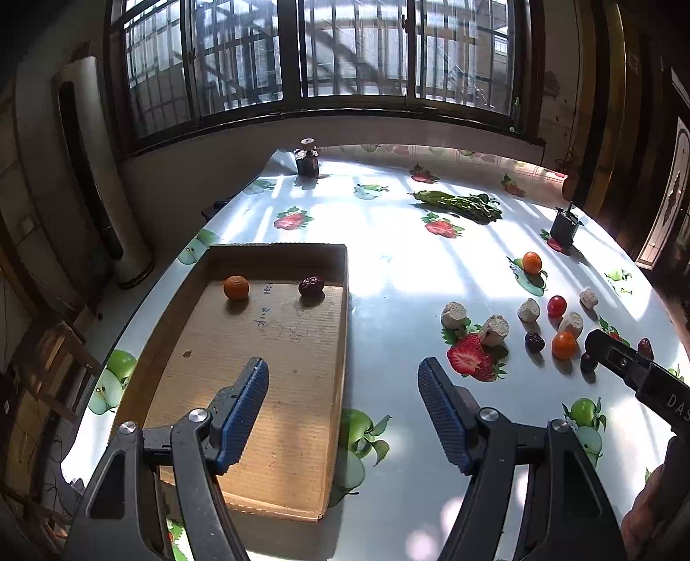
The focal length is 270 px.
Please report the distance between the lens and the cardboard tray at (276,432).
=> 196 mm.
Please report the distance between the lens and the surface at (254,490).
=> 157 mm.
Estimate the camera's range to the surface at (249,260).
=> 348 mm.
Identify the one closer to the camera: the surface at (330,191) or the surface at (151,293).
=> The surface at (151,293).
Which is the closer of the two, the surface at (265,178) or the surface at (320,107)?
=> The surface at (265,178).
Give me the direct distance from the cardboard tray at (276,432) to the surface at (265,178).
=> 587 mm.
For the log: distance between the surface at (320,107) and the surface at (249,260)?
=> 1203 mm.
